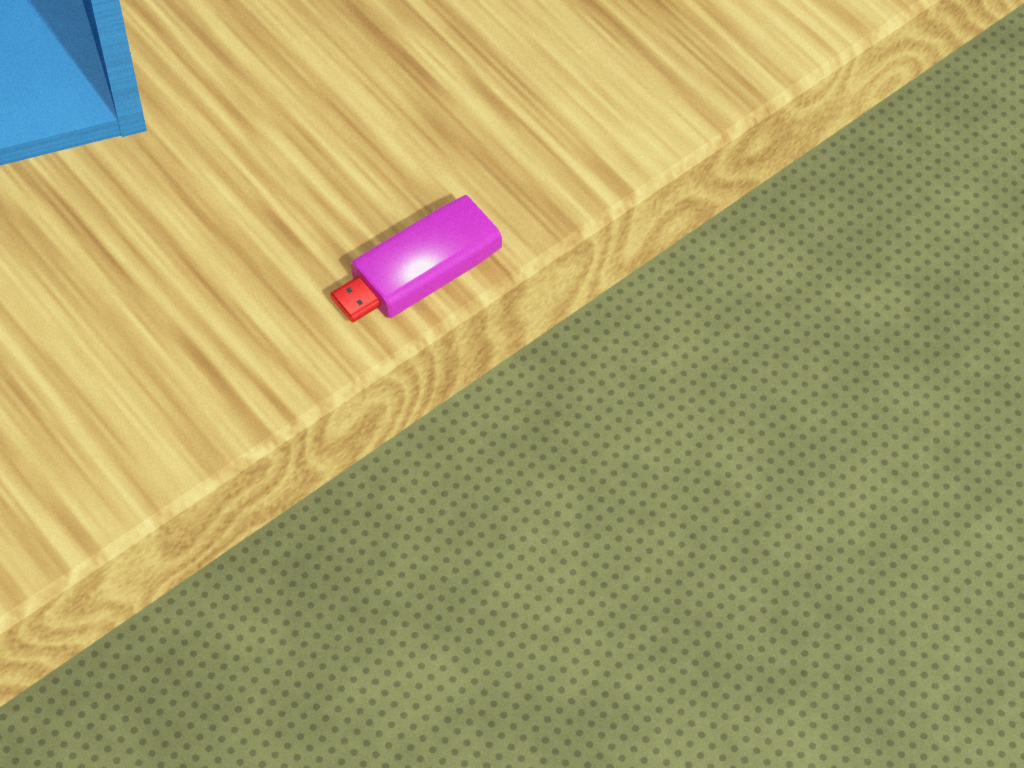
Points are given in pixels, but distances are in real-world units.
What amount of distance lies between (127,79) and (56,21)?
1.36 inches

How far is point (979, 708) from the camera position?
1.273m

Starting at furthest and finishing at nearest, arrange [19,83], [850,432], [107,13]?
[850,432], [19,83], [107,13]

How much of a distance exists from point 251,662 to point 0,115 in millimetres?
842

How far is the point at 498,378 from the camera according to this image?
1383mm

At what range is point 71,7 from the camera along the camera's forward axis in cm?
48.6

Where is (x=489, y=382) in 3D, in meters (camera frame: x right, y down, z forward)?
(-0.014, -0.001, 1.381)

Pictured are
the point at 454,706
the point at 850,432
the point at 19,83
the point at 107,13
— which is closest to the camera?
the point at 107,13

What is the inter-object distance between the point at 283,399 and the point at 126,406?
31 millimetres

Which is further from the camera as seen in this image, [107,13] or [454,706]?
[454,706]

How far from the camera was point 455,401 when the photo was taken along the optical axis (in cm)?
137.4

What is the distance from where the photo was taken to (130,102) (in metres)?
0.466

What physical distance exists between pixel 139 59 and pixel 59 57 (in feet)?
0.057

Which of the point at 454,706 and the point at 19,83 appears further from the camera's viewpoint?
the point at 454,706

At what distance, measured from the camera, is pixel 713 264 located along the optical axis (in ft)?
4.685

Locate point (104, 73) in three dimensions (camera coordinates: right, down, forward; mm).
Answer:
(-86, -66, 474)

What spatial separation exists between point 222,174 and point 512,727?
2.729ft

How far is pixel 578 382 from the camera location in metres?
1.382

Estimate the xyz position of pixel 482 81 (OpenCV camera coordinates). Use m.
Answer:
(-0.006, -0.065, 0.483)

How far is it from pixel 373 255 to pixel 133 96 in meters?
0.062

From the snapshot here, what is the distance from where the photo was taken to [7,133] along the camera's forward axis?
1.535 feet

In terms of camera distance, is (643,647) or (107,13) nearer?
(107,13)

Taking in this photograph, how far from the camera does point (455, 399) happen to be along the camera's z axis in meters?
1.375
